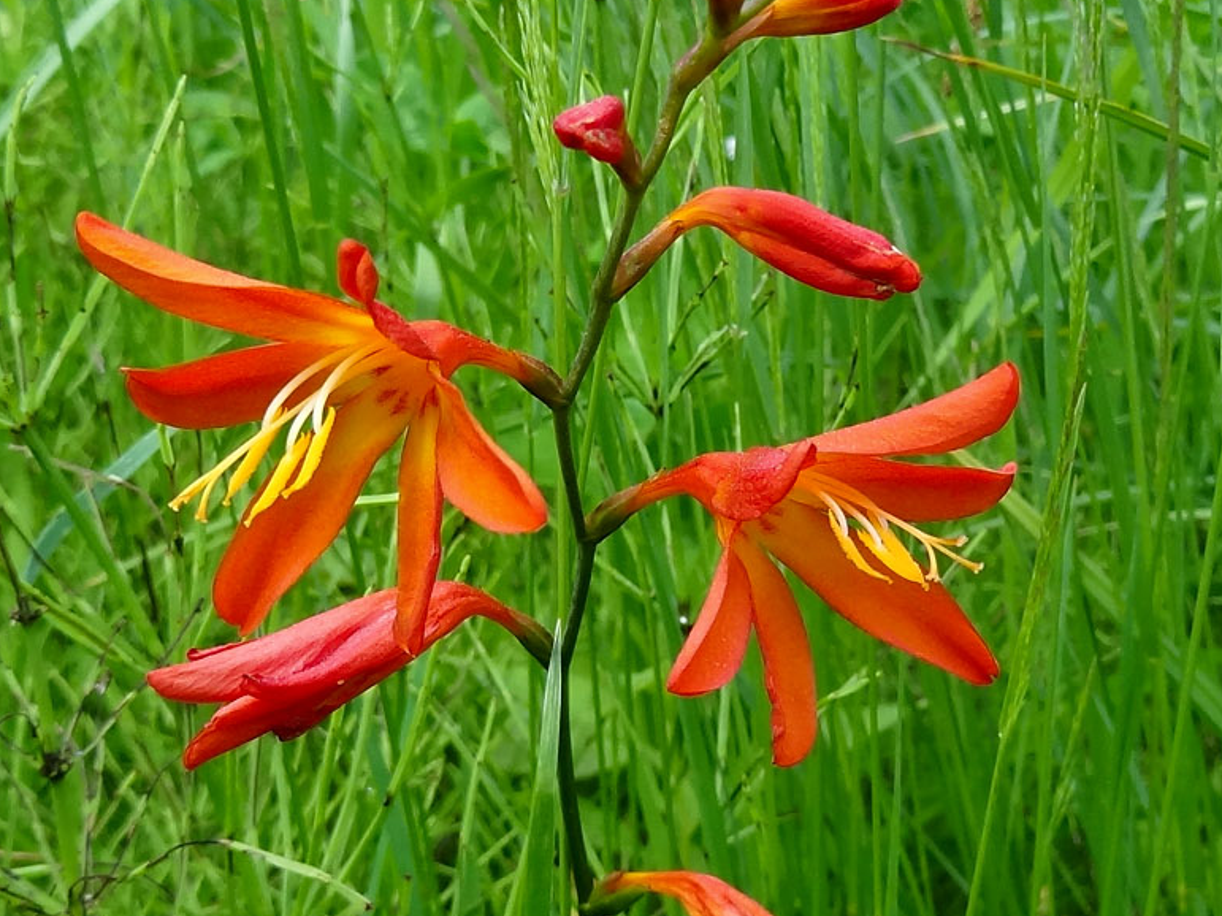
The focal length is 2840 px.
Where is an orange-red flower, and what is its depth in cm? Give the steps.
Pixel: (320, 417)
Opposite edges: (76, 233), (530, 533)
Span in pixels = √((530 − 76)² + (533 − 233)²) = 544 px
Real span ≈ 6.4 cm
Distance from the camera = focal length × real span ÷ span in pixels = 2840 × 6.4 ÷ 544 = 33.4 cm
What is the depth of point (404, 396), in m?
0.351
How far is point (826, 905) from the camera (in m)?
0.433
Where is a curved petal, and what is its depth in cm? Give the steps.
Pixel: (214, 289)
Opposite edges: (76, 241), (365, 338)
Span in pixels = √((365 − 76)² + (338 − 241)²) = 305 px
Real span ≈ 3.5 cm
Distance from the camera = focal length × real span ÷ span in pixels = 2840 × 3.5 ÷ 305 = 32.6 cm
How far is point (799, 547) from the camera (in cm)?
35.7
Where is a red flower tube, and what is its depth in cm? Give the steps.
Pixel: (316, 666)
Opposite edges: (162, 696), (517, 610)
Span in pixels = √((517 − 162)² + (696 − 610)²) = 365 px
Real span ≈ 4.3 cm
Distance from the camera = focal length × real span ÷ span in pixels = 2840 × 4.3 ÷ 365 = 33.5 cm
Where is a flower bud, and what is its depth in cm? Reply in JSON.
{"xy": [823, 8], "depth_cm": 32.7}
